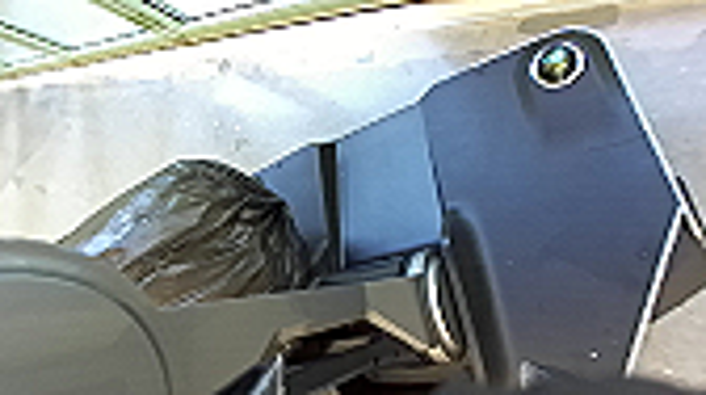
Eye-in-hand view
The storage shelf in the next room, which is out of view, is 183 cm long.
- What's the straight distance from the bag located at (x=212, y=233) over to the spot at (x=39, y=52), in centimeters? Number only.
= 211.0
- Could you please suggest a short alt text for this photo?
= Shiny plastic bag beside dark panel
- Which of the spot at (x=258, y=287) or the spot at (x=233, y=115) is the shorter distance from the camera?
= spot at (x=258, y=287)
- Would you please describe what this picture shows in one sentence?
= A crinkled, shiny dark plastic bag sits beside a large dark grey-blue panel with a round, shiny fitting near one corner, with part of a grey gripper in the foreground and a pale surface behind.
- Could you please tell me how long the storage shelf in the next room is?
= 183 cm
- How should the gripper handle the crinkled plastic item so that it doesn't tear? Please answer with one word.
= Gently
